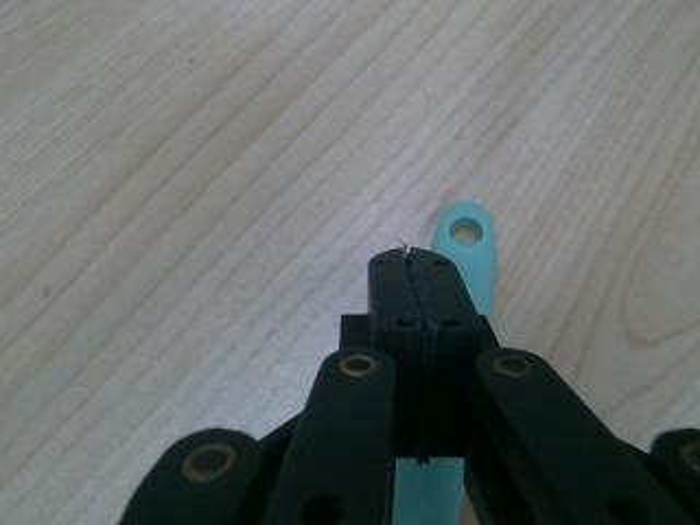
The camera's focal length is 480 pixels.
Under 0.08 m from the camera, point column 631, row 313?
no

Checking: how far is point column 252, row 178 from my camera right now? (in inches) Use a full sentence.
From where the picture was taken, point column 252, row 178 is about 5.3 in away.

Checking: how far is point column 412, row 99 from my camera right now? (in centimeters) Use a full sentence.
From the viewpoint of this photo, point column 412, row 99 is 13.8 cm away.

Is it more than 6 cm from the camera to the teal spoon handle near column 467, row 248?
yes

